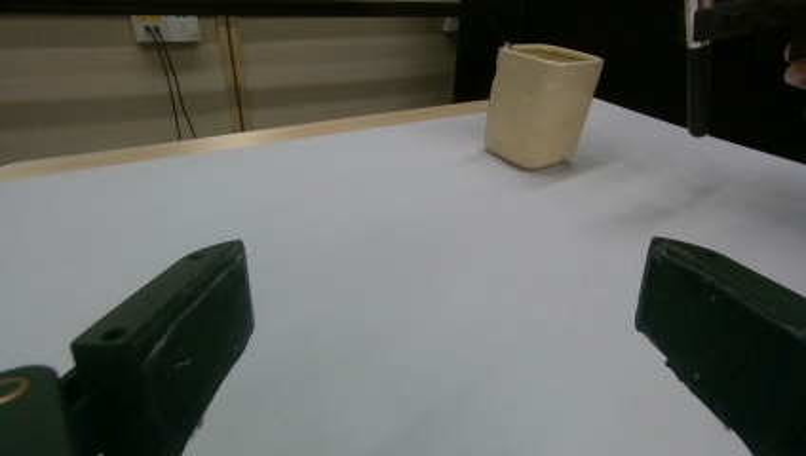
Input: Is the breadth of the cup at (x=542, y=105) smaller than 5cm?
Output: nope
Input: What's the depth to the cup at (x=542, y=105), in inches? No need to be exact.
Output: roughly 15in
